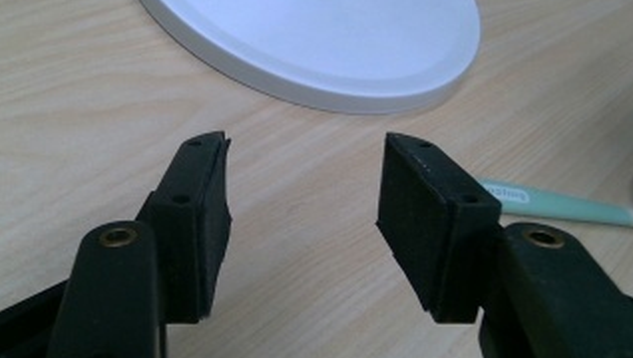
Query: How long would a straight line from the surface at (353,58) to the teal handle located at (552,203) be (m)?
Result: 0.115 m.
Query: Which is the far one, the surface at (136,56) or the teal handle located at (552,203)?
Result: The teal handle located at (552,203).
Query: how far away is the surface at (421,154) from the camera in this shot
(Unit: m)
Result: 0.099 m.
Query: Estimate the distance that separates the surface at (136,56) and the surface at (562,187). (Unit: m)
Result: 0.215 m.
